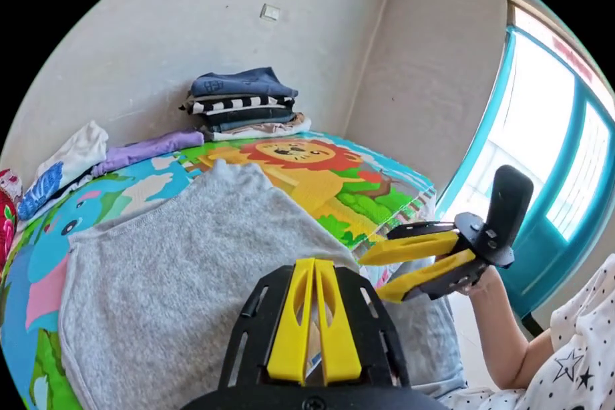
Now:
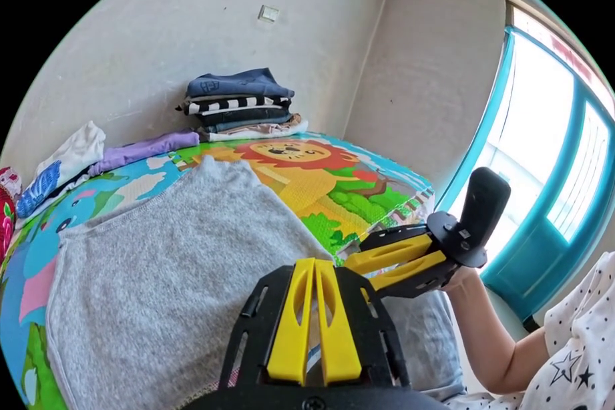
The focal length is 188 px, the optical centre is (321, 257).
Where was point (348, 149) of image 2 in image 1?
[352, 149]
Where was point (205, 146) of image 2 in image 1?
[210, 146]
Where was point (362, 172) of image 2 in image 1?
[366, 173]
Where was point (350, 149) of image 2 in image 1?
[353, 148]
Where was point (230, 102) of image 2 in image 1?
[234, 102]
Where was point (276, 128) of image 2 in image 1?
[280, 127]
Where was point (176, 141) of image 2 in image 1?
[181, 141]
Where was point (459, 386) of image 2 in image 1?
[460, 381]
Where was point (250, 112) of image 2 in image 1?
[254, 112]
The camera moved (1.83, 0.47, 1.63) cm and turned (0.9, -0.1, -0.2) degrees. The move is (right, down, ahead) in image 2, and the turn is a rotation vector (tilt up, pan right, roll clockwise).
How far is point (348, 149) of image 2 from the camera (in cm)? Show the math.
Same point in image 1: (352, 149)
Lens distortion: too large to triangulate
Estimated depth ~ 75.4 cm
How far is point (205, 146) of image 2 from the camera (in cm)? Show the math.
Same point in image 1: (210, 146)
Lens distortion: too large to triangulate
Estimated depth ~ 55.0 cm
